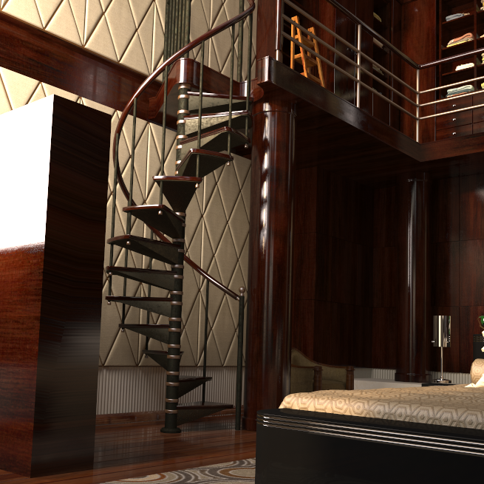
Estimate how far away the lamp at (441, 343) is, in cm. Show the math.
Endpoints: (442, 315), (441, 383)
Actual size ~ 39.7 cm
Size in the image = sqrt((442 - 441)**2 + (383 - 315)**2) = 68 px
Focal length ~ 660 px
Distance from the camera = focal length * actual size / size in the image = 660 * 39.7 / 68 = 385.3 cm
